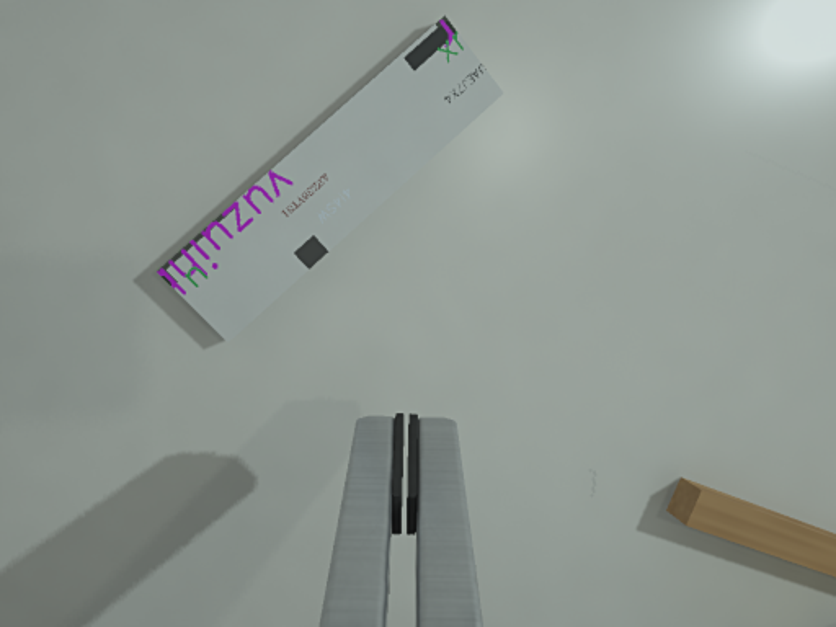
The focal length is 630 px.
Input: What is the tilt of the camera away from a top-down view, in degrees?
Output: 15 deg
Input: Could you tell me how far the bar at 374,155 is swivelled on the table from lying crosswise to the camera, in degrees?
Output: 41 deg
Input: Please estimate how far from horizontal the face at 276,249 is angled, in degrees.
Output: 0 deg
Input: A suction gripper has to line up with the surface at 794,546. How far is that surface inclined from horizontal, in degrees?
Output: 0 deg
